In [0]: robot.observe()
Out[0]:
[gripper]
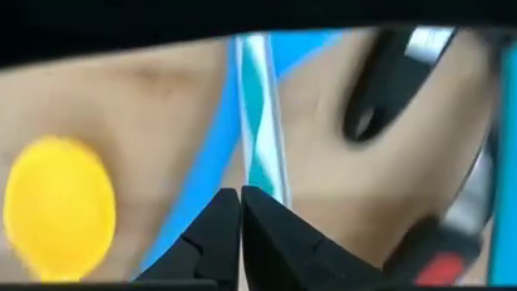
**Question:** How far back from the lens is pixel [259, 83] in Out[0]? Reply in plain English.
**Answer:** About 131 mm from the camera.

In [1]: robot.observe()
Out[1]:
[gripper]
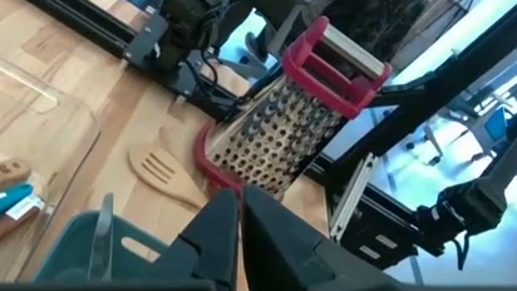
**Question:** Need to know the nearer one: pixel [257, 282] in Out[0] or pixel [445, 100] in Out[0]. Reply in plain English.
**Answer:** The closer one is pixel [257, 282] in Out[0].

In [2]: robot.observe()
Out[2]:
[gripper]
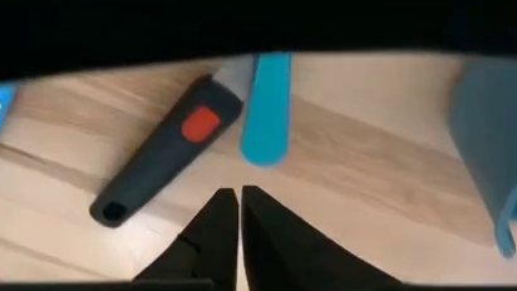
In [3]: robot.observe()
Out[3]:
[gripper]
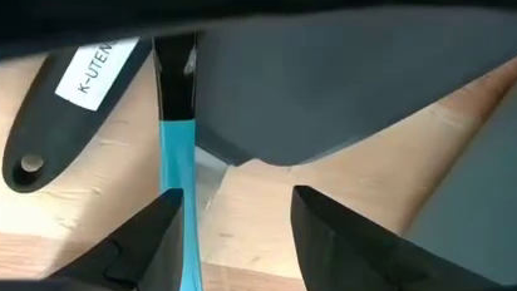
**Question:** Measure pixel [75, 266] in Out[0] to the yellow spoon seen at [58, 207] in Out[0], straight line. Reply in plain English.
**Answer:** Close to 28 mm.

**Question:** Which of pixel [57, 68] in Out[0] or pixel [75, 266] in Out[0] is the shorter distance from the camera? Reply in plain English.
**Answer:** That would be pixel [57, 68] in Out[0].

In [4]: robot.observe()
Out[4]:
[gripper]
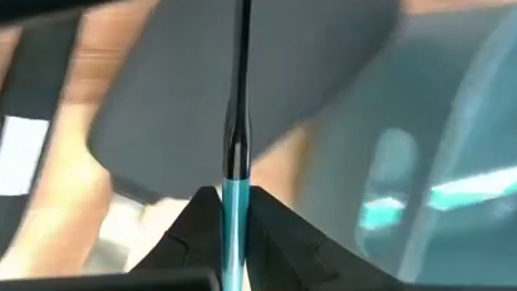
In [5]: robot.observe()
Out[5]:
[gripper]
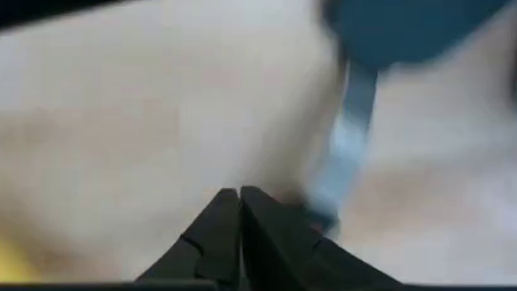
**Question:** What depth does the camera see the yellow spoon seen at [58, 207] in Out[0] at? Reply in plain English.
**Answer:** Approximately 151 mm.

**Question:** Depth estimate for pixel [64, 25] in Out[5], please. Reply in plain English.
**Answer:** Pixel [64, 25] in Out[5] sits about 132 mm away.

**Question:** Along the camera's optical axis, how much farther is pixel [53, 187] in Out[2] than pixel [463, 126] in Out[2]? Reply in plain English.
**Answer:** Something like 41 mm.

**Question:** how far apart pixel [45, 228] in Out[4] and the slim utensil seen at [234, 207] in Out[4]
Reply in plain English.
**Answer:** About 105 mm.

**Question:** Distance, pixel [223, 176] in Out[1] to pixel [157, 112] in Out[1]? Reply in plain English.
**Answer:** 143 mm or so.

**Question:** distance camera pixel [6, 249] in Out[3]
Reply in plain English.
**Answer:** 139 mm.

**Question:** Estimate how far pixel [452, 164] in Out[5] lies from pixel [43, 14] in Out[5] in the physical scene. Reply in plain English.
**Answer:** My estimate is 210 mm.

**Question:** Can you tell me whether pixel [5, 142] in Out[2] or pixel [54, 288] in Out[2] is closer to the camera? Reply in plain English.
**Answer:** Pixel [54, 288] in Out[2], I think.

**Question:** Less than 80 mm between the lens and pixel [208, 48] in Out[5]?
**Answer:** no

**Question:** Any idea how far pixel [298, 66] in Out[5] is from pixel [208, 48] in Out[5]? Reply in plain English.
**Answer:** My estimate is 40 mm.

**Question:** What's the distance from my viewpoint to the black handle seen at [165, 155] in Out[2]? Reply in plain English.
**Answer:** 205 mm from the camera.

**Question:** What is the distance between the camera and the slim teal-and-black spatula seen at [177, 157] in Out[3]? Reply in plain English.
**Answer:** The depth is 111 mm.

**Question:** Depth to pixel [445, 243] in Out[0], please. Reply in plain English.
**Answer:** Roughly 162 mm.

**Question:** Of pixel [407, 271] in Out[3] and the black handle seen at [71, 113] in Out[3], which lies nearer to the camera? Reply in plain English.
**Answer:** Pixel [407, 271] in Out[3] is closer to the camera.

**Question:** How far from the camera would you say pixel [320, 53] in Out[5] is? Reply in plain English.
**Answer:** About 174 mm.

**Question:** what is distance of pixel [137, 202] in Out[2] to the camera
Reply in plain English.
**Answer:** 226 mm, roughly.

